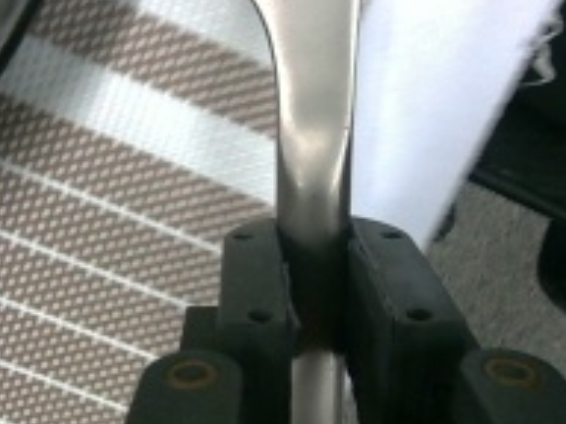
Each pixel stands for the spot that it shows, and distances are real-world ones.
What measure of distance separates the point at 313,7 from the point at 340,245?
0.111 feet

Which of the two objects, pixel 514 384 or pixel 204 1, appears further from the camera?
pixel 204 1

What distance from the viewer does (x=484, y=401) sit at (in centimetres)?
6.4

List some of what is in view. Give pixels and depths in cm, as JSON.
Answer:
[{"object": "silver metal knife", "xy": [305, 51], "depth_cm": 8.8}, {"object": "brown-striped woven placemat", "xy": [1, 316], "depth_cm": 12.5}]

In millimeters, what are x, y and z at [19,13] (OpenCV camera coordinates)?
(-42, -32, 102)

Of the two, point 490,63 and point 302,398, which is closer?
point 302,398

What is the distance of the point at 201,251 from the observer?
12.3 cm

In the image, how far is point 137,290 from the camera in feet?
0.409

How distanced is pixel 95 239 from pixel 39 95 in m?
0.029

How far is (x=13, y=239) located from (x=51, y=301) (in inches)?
0.57

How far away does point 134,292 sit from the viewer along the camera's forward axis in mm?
125

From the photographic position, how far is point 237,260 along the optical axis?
0.089 meters

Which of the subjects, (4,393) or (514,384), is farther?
(4,393)

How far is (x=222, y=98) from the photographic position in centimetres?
11.6

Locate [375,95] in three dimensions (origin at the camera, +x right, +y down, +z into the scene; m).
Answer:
(0.017, -0.021, 0.117)

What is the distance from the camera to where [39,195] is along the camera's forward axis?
0.119 m

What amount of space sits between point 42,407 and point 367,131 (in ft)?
0.285

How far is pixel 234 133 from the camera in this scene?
0.387 ft
